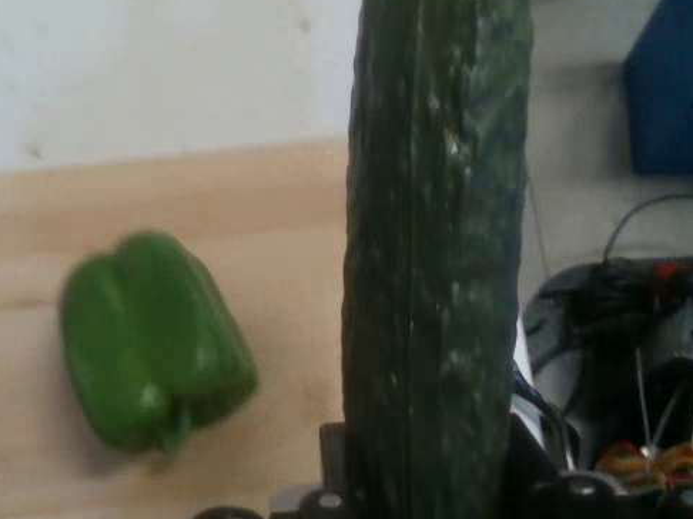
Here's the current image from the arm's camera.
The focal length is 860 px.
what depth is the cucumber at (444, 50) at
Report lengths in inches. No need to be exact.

The depth is 6 in.

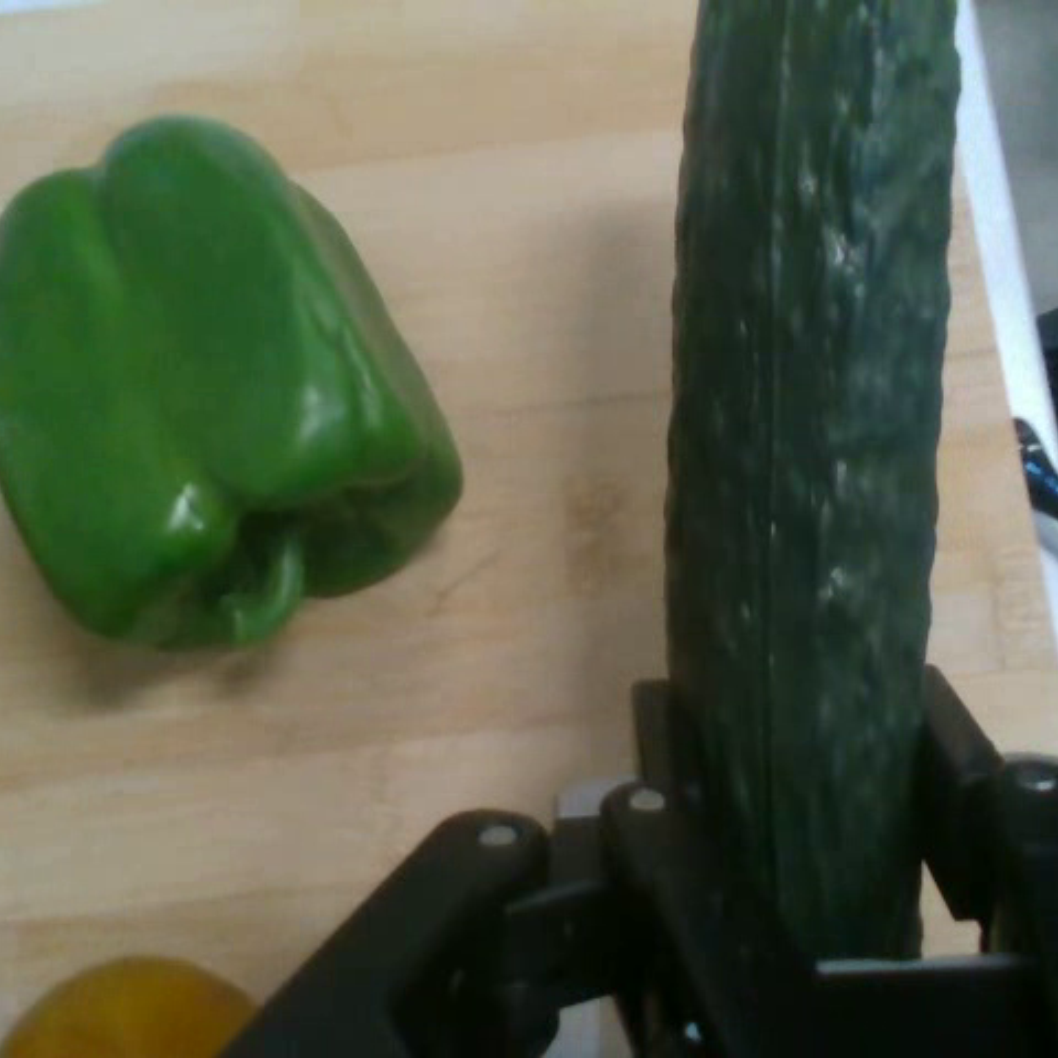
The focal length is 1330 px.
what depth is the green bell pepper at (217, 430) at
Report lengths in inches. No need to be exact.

The depth is 8 in.

